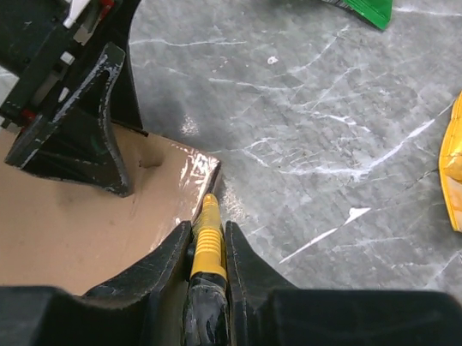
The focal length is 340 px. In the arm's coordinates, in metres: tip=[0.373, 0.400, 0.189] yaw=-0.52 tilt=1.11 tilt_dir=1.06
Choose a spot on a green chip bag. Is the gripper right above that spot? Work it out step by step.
Green chip bag: at (370, 1)
Going straight down, the gripper lands at: (207, 230)
Offset right in the image ≈ 0.150 m
Offset up in the image ≈ 0.243 m
Image right, in the arm's axes = (cos(yaw), sin(yaw)) = (cos(-0.52), sin(-0.52)) = (0.868, -0.497)
Image up, in the arm's axes = (-sin(yaw), cos(yaw)) = (0.497, 0.868)
Move = offset right · image right + offset up · image up = 0.150 · (0.868, -0.497) + 0.243 · (0.497, 0.868) = (0.251, 0.136) m
New position = tip + move = (0.373, 0.400) + (0.251, 0.136) = (0.624, 0.536) m
Length of the move = √(0.251² + 0.136²) = 0.285 m
Lined up (within 0.02 m)? 0.285 ≥ 0.02, so no
